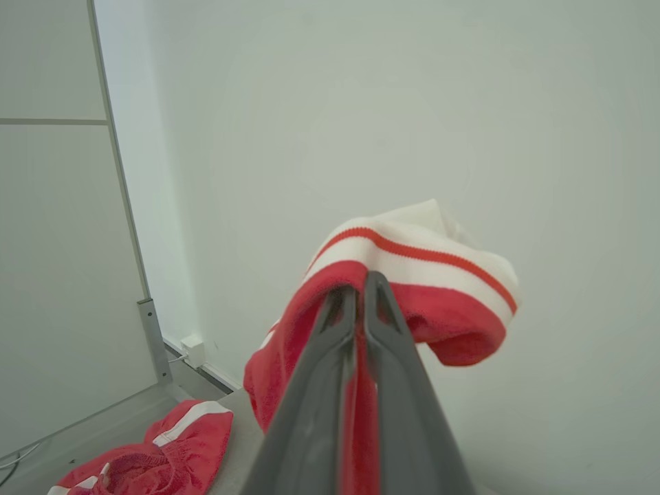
Input: How far does pixel 597,358 lie from the point of view of this shot in millimetres? A rough figure will do. Leave out the unit.
Output: 367
Input: Could you estimate how far pixel 639,314 is from the camera in millimetres? A rough figure will do. Leave out the unit.
Output: 328
Input: How far away does pixel 538,385 sit from the point where this was shot in millimetres? A rough figure will do. Leave out the unit.
Output: 420
Input: Measure how far pixel 639,314 and pixel 597,358 are from each other. (in millimetres) A rough figure will do. Leave out the unit.
Output: 75
Input: What is the depth value of pixel 606,459 in millimetres? A rough figure will do. Leave out the unit.
Output: 377
Input: what depth is pixel 645,419 at
(in millimetres) A rough figure will do. Leave out the unit.
Output: 342
Input: Taking depth into account, what's the distance between pixel 622,309 and pixel 606,459 in millimetres? A rough figure will do. Leave out the unit.
Output: 219
